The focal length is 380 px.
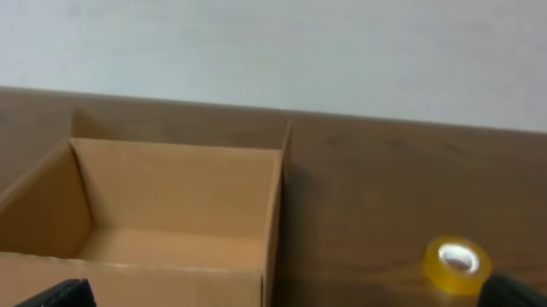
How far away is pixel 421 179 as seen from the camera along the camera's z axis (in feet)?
1.556

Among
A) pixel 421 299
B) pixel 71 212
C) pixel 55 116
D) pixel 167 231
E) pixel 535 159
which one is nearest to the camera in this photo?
pixel 421 299

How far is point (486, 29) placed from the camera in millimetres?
529

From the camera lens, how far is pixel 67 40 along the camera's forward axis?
63.6cm

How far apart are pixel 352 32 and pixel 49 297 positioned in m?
0.538

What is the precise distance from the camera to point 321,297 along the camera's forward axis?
31.7cm

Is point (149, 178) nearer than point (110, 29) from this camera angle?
Yes

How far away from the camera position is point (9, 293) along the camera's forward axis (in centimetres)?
23.7

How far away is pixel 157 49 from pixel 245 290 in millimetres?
492

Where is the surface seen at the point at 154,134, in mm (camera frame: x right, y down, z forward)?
(-172, -28, 554)

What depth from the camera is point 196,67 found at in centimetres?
61.4

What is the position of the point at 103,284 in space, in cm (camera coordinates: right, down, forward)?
(-10.1, 7.8, 22.4)

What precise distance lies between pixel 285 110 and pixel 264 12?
0.156 meters

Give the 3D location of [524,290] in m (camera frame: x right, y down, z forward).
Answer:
(0.053, 0.029, 0.078)

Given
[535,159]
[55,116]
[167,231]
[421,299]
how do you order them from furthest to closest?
1. [55,116]
2. [535,159]
3. [167,231]
4. [421,299]

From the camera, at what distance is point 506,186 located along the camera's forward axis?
0.466 meters

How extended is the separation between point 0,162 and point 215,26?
0.342m

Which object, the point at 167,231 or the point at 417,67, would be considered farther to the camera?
the point at 417,67

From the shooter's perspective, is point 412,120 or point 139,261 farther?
point 412,120

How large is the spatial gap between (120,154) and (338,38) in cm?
35.8

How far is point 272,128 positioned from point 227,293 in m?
0.378

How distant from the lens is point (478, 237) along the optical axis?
1.261ft

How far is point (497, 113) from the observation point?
1.923ft
